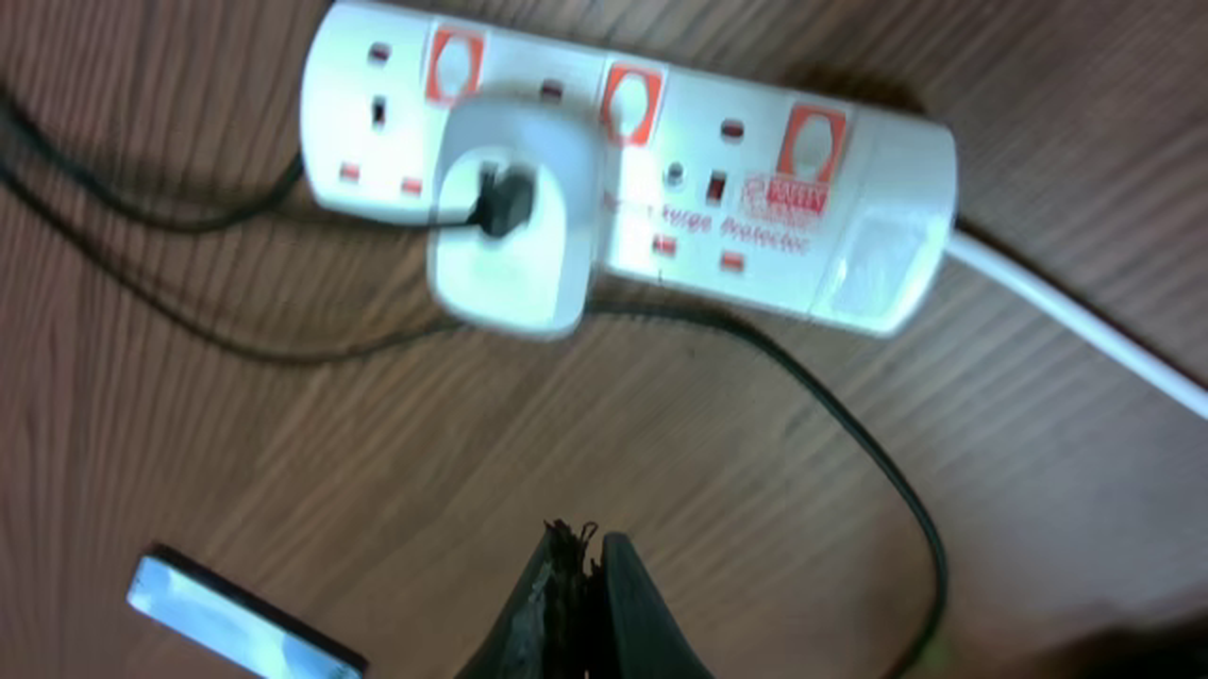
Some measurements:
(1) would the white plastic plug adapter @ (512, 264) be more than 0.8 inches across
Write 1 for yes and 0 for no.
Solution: 1
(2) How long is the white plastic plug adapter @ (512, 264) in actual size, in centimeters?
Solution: Roughly 6.8 centimeters
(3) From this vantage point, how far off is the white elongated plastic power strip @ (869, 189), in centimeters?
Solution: Roughly 18.3 centimeters
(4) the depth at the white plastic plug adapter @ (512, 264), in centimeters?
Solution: Roughly 17.7 centimeters
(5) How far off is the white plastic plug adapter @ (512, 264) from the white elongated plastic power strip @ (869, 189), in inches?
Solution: Roughly 4.3 inches
